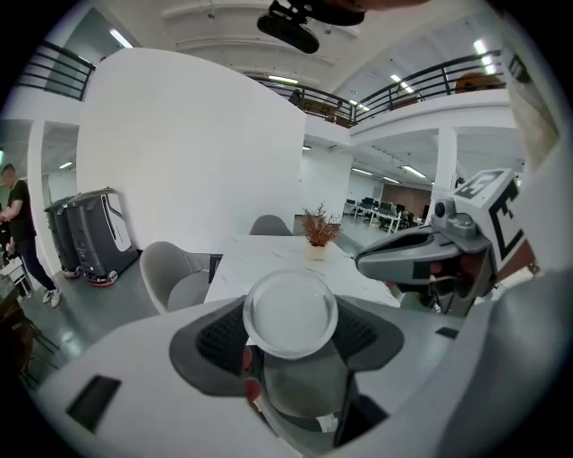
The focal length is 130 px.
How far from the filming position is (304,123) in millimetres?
1453

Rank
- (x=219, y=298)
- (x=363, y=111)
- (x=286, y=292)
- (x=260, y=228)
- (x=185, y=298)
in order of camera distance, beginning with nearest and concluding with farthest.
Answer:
(x=286, y=292), (x=219, y=298), (x=185, y=298), (x=260, y=228), (x=363, y=111)

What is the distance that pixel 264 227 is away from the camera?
119.1cm

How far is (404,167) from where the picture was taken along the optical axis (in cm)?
295.7

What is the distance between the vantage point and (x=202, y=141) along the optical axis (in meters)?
1.316

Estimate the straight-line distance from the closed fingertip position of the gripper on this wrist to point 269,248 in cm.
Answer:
67.5

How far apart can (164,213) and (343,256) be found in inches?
87.97

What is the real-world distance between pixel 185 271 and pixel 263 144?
1.512 meters

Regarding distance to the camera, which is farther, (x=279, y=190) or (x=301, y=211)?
(x=301, y=211)

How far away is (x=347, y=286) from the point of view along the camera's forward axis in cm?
50.4

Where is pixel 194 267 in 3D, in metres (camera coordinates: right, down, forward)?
(-0.617, 0.264, 0.773)

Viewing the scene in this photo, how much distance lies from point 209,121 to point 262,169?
931 mm

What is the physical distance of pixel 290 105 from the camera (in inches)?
52.49

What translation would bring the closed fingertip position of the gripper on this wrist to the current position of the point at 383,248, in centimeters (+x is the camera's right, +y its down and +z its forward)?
(10.7, -2.9, 3.1)

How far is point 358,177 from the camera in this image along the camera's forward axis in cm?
503.9

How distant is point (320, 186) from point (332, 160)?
103.2 cm

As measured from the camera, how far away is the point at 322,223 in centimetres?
61.6

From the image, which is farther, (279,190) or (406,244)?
(279,190)

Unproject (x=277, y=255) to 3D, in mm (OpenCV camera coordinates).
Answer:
(-52, 144, 703)

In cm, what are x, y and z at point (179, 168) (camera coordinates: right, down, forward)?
(-138.4, -76.5, 136.8)

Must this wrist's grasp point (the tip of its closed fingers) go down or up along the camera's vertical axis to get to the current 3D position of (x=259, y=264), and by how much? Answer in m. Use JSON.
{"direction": "down", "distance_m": 0.115}

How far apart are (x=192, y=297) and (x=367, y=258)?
838mm

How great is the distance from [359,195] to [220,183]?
545.7 cm

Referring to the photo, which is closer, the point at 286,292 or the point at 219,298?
the point at 286,292

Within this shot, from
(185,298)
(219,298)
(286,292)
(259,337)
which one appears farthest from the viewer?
(185,298)

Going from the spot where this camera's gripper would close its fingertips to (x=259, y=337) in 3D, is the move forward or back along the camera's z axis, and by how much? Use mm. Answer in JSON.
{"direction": "back", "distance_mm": 47}

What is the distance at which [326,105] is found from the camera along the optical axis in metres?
2.817
